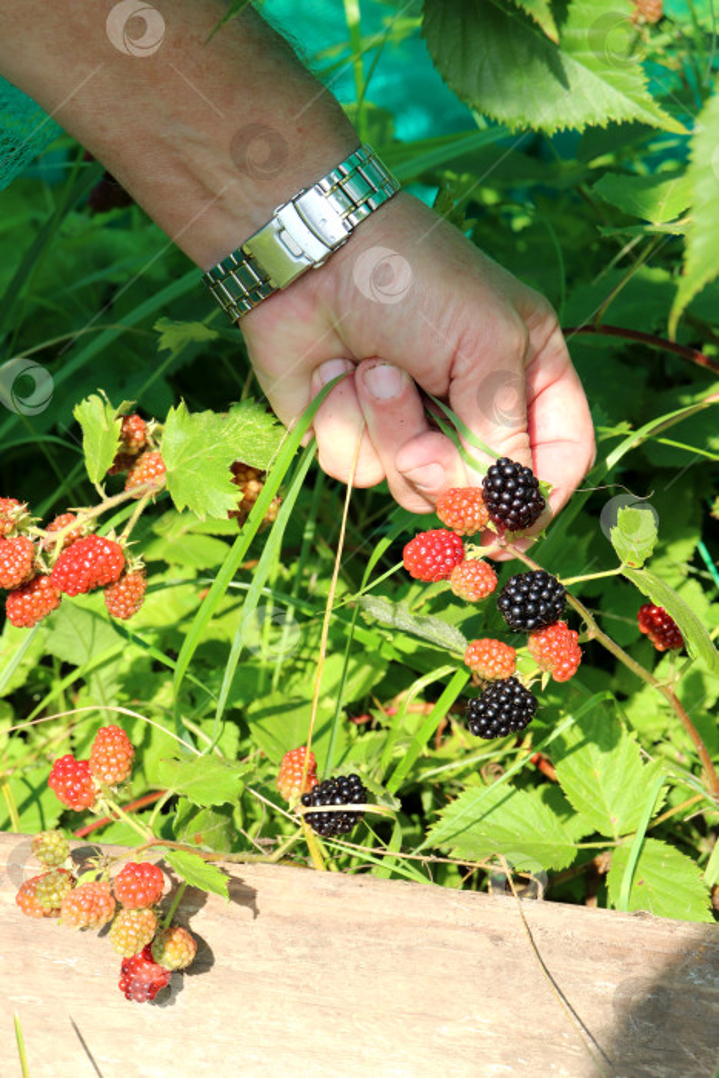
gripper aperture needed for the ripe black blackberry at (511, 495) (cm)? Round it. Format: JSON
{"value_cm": 2}
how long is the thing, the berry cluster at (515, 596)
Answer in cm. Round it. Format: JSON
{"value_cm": 8}
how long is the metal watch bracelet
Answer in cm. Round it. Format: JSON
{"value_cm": 7}
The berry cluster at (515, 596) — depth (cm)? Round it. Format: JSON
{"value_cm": 42}
